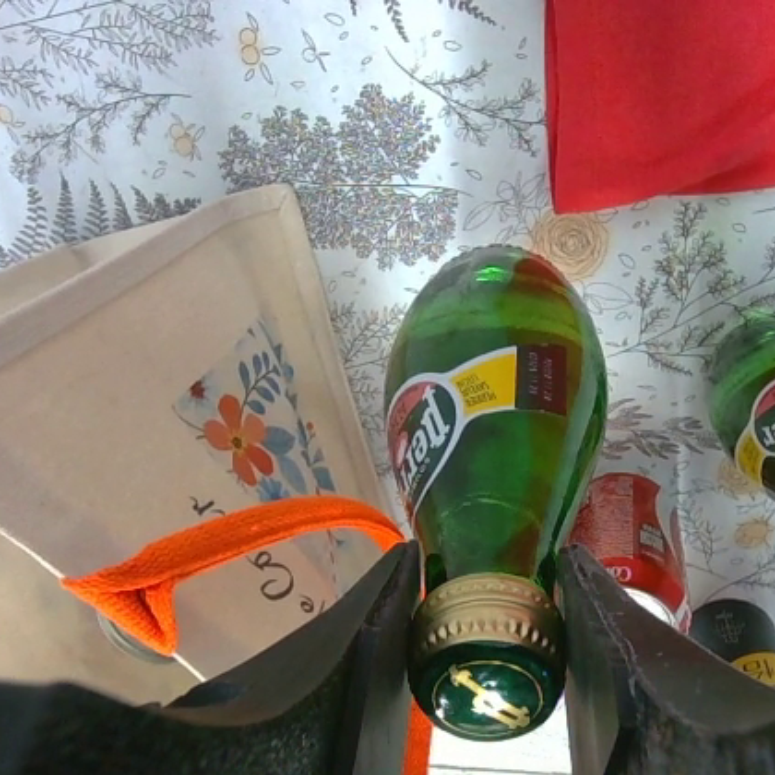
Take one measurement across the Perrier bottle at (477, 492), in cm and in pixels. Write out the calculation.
Real size ≈ 4.3 cm
Edge pixels: (401, 492), (584, 492)
Apparent size = 584 - 401 = 183 px
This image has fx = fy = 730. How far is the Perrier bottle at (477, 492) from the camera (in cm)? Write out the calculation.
Depth = focal length · real size / apparent size = 730 · 4.3 / 183 = 17.2 cm
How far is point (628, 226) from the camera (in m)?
0.367
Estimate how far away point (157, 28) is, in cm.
36.5
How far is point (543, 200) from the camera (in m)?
0.369
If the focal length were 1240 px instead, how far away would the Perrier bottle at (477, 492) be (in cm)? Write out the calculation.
Depth = focal length · real size / apparent size = 1240 · 4.3 / 183 = 29.1 cm
